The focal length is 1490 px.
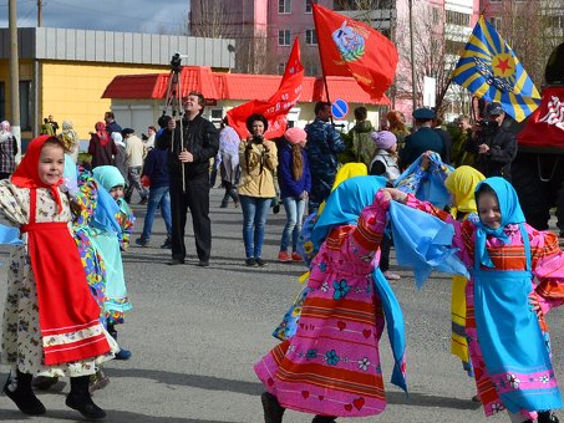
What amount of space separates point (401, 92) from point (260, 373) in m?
58.9

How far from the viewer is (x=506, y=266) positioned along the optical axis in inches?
277

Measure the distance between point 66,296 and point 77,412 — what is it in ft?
3.08

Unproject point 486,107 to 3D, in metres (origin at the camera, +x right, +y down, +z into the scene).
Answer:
(2.35, -1.20, 17.12)

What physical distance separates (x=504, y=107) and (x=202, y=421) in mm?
12045

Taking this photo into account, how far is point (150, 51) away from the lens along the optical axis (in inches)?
2707

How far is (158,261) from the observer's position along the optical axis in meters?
18.0

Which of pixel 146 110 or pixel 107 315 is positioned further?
pixel 146 110

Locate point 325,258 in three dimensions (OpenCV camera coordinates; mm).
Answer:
(224, 240, 7678)

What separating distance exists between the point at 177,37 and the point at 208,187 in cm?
5286

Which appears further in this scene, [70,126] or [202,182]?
[202,182]

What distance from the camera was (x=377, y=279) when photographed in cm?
762

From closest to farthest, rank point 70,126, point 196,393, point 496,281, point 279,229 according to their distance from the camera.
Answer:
point 496,281 → point 196,393 → point 70,126 → point 279,229

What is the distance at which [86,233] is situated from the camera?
915 centimetres

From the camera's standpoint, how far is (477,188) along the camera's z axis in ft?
23.7

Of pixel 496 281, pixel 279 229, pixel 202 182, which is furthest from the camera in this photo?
pixel 279 229

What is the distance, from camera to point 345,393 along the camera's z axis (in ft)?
24.6

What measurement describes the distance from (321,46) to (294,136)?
3806mm

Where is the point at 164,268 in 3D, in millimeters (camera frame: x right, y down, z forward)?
(-1333, 650, 17250)

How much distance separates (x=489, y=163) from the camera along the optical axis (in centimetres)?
1698

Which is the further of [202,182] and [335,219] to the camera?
[202,182]

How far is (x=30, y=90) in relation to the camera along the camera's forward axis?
64.6m

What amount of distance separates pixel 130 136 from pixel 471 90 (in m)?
9.71
